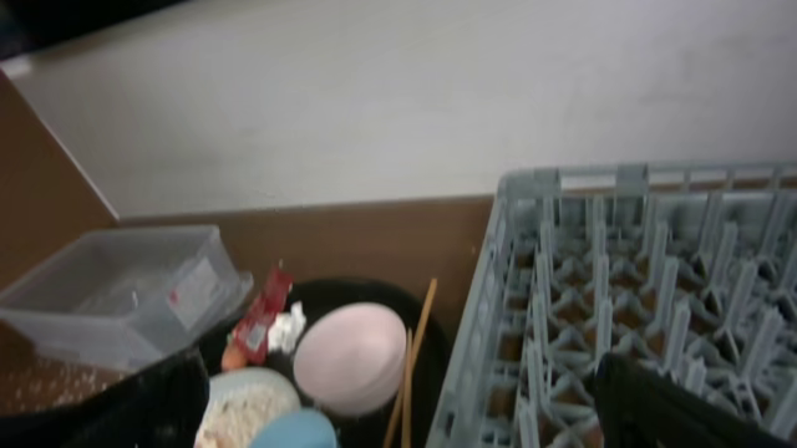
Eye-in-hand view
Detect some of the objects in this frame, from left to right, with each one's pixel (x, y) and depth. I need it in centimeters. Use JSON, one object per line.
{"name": "clear plastic container", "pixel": [117, 299], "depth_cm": 69.4}
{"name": "bowl of rice", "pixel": [242, 402], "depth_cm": 44.0}
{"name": "red snack wrapper", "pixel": [250, 334], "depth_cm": 49.2}
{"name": "crumpled white tissue", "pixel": [287, 329], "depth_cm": 50.2}
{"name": "black round tray", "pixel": [318, 298], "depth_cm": 55.7}
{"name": "pink bowl", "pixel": [350, 361], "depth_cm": 45.5}
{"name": "wooden chopstick", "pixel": [400, 397], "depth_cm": 39.1}
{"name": "gray plastic dish rack", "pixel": [688, 271], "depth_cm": 43.0}

